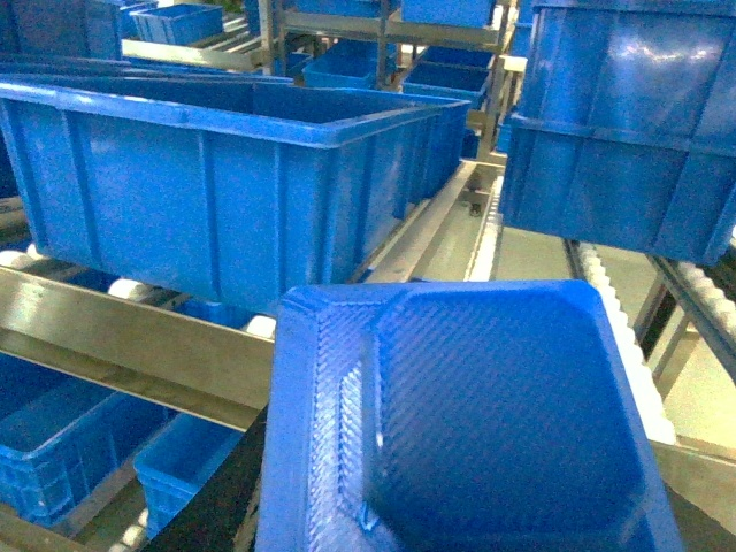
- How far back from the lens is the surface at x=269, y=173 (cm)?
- 35.4 centimeters from the camera.
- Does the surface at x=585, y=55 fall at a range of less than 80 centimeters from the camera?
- Yes.
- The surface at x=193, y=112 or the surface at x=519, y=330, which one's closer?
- The surface at x=519, y=330 is closest.
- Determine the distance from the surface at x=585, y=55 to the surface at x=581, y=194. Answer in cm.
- ~19.4 centimeters
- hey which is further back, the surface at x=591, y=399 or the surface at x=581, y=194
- The surface at x=581, y=194, by depth.
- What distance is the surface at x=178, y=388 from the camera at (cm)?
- About 40.5 centimeters from the camera.
